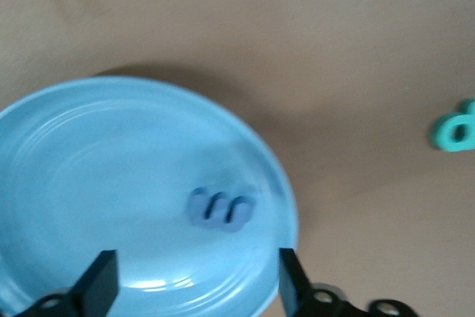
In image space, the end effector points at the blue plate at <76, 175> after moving up.
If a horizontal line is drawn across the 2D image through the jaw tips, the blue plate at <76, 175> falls above it.
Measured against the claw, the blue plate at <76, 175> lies left.
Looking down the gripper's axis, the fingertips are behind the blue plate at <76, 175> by 1.3 inches.
